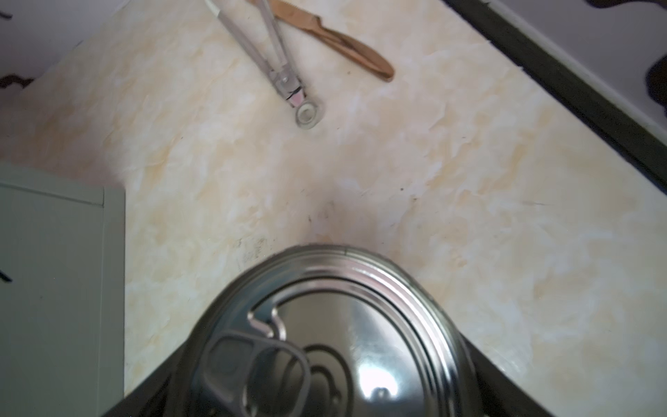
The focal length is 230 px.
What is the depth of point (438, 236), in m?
0.174
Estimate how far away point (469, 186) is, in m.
0.177
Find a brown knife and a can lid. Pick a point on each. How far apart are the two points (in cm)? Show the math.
Brown knife: at (304, 21), depth ≈ 24.7 cm
Can lid: at (380, 343), depth ≈ 6.9 cm
Difference in the image plane ≈ 21.8 cm
Depth difference = 24.7 - 6.9 = 17.8 cm
Straight-line distance = sqrt(difference in the image plane^2 + depth difference^2) = sqrt(21.8^2 + 17.8^2) = 28.1 cm
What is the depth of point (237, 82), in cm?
25.6
